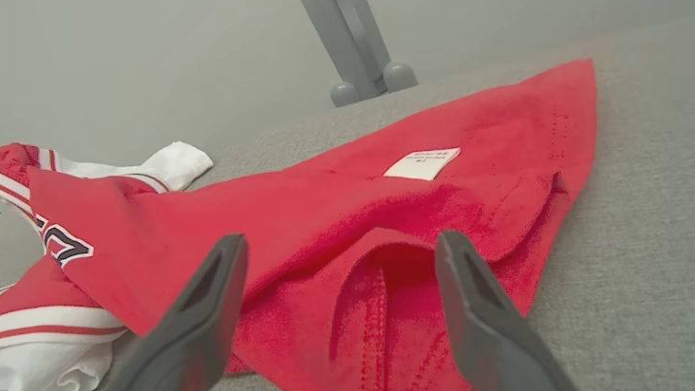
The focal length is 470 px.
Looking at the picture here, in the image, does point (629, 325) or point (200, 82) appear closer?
point (629, 325)

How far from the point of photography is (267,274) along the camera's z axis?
17.1cm

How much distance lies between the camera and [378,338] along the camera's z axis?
143mm

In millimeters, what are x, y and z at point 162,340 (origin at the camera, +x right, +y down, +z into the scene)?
(-30, 23, 76)

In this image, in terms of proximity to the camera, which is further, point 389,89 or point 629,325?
point 389,89

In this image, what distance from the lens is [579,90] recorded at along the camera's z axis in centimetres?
21.3

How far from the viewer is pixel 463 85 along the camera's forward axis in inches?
12.40

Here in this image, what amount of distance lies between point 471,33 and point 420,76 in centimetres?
8.5

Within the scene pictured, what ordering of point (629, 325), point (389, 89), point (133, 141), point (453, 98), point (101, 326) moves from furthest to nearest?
point (133, 141) > point (389, 89) > point (453, 98) > point (101, 326) > point (629, 325)

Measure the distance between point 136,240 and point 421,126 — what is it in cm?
15.0

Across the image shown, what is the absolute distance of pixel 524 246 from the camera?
0.159m

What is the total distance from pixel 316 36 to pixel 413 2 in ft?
0.414

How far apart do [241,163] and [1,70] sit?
62.6cm

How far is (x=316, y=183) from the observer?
8.67 inches

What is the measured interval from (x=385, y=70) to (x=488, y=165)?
1.422 feet

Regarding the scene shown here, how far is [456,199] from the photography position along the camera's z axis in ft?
0.565

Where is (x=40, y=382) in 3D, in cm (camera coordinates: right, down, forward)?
(-13.4, 8.2, 20.3)

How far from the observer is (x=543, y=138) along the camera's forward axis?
7.85 inches

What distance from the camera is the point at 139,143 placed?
2.569ft

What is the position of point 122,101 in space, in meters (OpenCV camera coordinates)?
(-0.353, -0.148, 0.716)

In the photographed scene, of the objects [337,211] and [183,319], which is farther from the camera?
[337,211]

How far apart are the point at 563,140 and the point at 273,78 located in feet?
1.627

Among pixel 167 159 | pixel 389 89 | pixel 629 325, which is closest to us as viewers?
pixel 629 325
